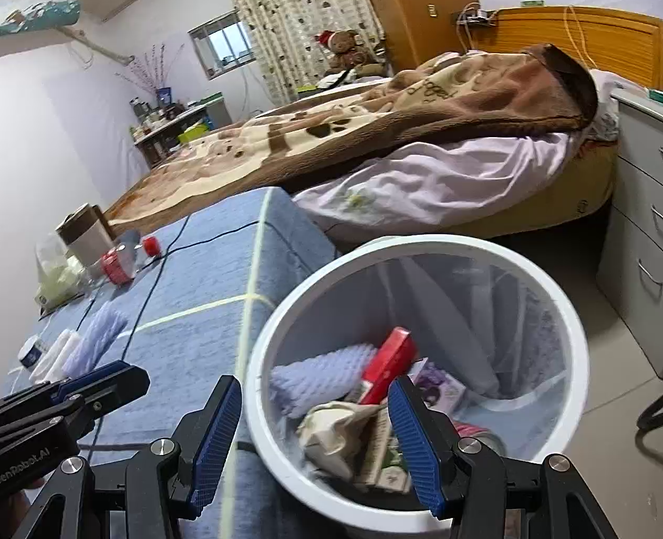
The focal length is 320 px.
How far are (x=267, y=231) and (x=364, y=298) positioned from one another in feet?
0.58

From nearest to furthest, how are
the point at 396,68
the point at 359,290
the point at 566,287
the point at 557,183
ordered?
the point at 359,290 → the point at 557,183 → the point at 566,287 → the point at 396,68

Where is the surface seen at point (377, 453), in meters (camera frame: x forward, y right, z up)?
(0.196, 0.034, -0.126)

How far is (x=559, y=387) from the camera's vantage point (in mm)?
162

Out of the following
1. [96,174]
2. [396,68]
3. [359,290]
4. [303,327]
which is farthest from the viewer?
[396,68]

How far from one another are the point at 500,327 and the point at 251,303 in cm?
23.5

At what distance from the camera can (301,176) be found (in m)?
0.63

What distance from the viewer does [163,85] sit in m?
2.27

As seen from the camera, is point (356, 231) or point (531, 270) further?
point (356, 231)

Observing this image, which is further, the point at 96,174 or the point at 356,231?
the point at 96,174

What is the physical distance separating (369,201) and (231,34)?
2.59 m

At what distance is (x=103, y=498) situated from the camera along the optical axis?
0.169 feet

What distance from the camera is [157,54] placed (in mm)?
2066

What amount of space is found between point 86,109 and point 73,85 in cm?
23.6

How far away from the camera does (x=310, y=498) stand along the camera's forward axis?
138mm

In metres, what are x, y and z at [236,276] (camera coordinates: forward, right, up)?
(0.340, -0.102, -0.007)

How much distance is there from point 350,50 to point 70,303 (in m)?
2.54

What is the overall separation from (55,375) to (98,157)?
6.965ft

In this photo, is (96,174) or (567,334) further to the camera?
(96,174)

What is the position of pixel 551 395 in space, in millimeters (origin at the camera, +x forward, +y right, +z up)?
(173, 155, -81)

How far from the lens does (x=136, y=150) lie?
2.17 metres

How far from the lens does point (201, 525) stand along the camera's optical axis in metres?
0.14

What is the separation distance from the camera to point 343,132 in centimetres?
86.9
